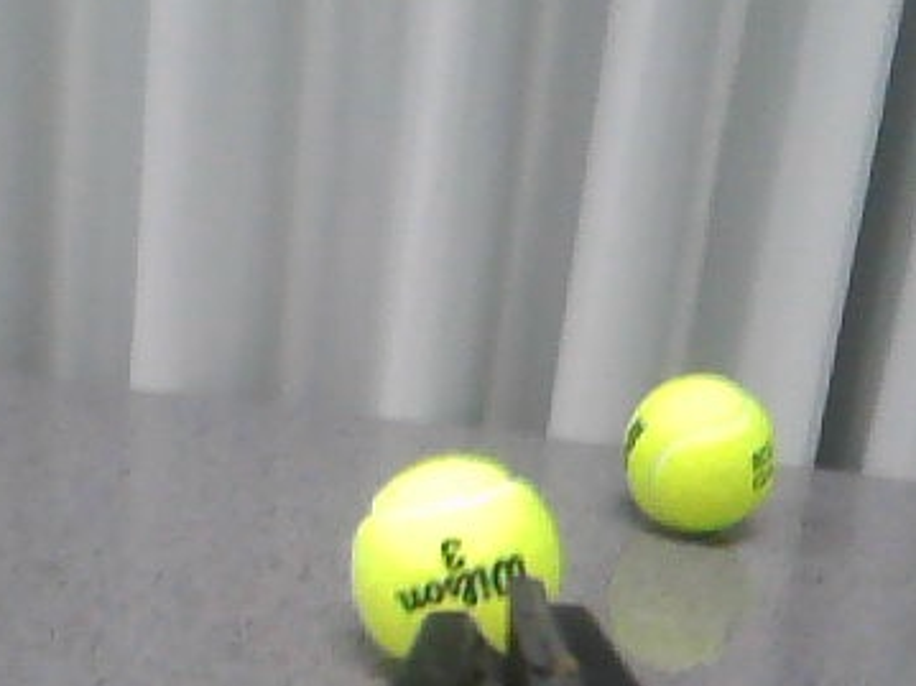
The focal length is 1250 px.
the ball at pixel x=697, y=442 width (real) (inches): 2.4
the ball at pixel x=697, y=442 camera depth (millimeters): 519
